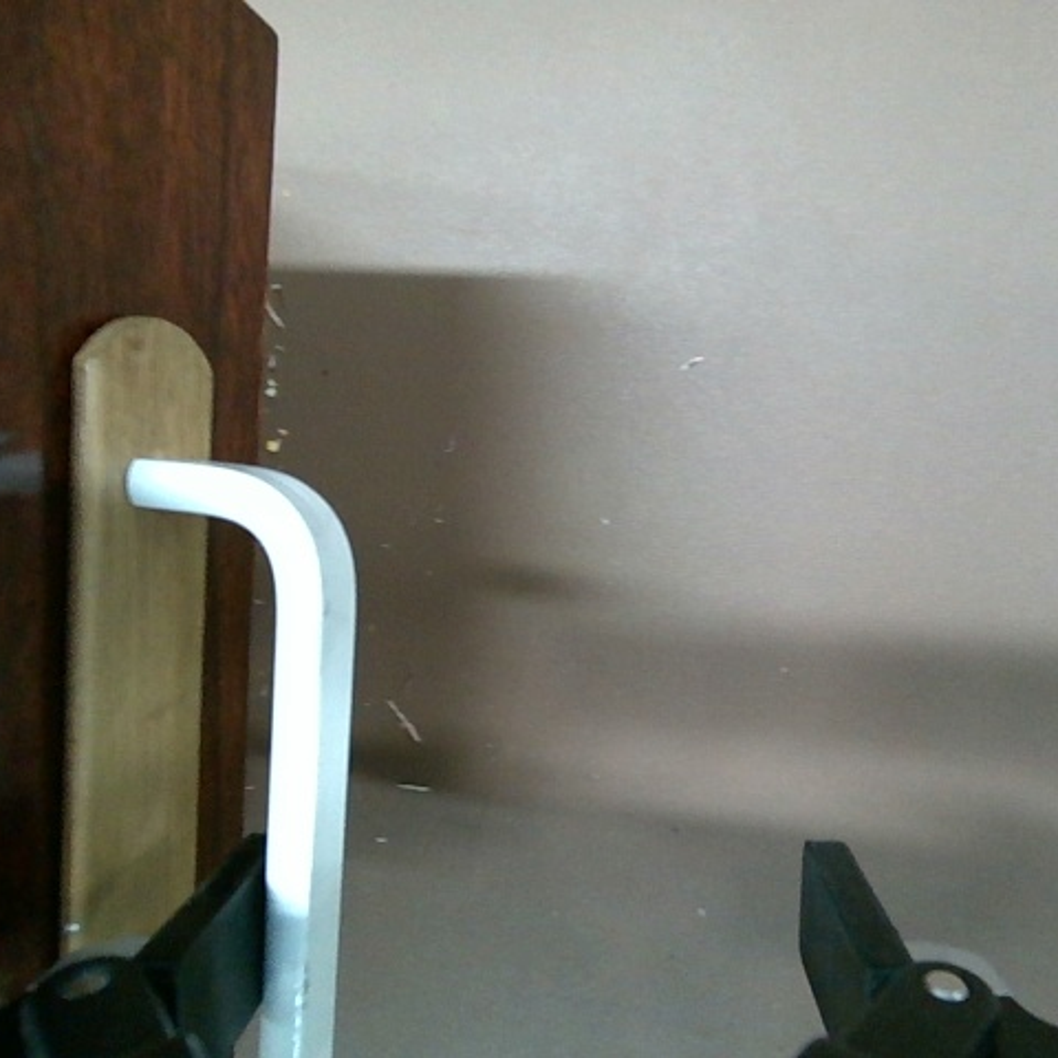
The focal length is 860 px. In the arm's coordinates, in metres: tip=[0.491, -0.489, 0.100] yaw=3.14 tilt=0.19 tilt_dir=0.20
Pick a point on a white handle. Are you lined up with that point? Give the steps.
White handle: at (309, 730)
Where the gripper would land: (638, 690)
Error right in the image ≈ -0.026 m
Error up in the image ≈ 0.039 m, after correcting for the viewing angle (in raw pixels, the point is below the landing spot)
Image right, in the arm's axes = (cos(yaw), sin(yaw)) = (cos(3.14), sin(3.14)) = (-1.000, 0.002)
Image up, in the arm's axes = (-sin(yaw), cos(yaw)) = (-0.002, -1.000)
Move = error right × image right + error up × image up = -0.026 × (-1.000, 0.002) + 0.039 × (-0.002, -1.000) = (0.026, -0.039) m
New position = tip + move = (0.491, -0.489) + (0.026, -0.039) = (0.517, -0.528) m
Length of the move = √(0.026² + (-0.039)²) = 0.047 m
Lined up (within 0.02 m)? 0.047 ≥ 0.02, so no
